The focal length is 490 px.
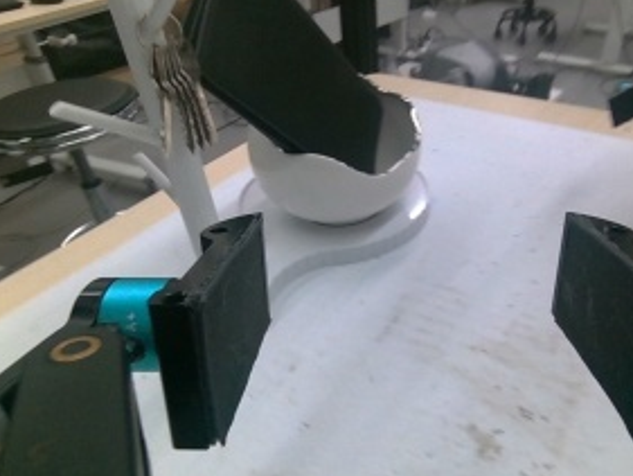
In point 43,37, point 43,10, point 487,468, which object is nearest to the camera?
point 487,468

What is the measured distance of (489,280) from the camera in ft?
1.130

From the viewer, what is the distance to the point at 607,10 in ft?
8.950

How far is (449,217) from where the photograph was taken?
16.26 inches

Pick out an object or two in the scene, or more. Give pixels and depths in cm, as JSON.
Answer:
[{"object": "upright post", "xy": [190, 186], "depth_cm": 28.7}, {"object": "white bowl", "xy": [343, 181], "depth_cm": 34.2}, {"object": "black flat case", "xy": [280, 64], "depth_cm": 32.0}]

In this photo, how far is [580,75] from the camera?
2.514m

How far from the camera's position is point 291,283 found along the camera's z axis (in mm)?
367

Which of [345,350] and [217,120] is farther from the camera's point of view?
[217,120]

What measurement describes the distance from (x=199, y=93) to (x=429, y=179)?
0.893 feet

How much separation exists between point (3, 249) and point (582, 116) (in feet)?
5.529

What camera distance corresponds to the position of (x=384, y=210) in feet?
1.337

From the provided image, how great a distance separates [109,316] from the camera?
0.085m

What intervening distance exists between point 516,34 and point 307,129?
2.997 metres

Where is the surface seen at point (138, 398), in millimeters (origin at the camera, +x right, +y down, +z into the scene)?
(-104, 95, 301)

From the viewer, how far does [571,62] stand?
267.3 cm

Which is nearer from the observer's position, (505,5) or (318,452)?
(318,452)

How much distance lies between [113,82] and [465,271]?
1071 millimetres

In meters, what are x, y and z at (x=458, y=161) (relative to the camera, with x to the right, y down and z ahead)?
(0.146, -0.079, 0.490)
